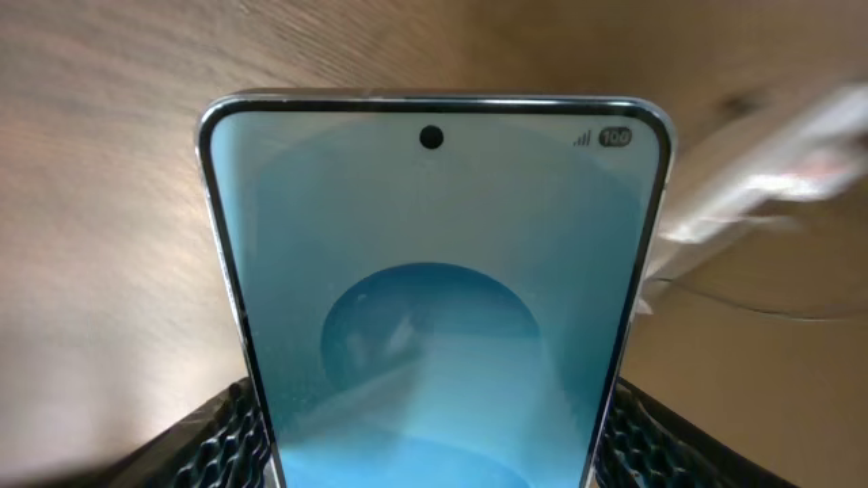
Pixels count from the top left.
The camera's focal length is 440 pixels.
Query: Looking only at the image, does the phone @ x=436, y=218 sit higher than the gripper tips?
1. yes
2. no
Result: 1
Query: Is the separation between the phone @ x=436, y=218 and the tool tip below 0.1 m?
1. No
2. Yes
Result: 2
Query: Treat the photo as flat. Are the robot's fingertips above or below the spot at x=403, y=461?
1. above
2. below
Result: 1
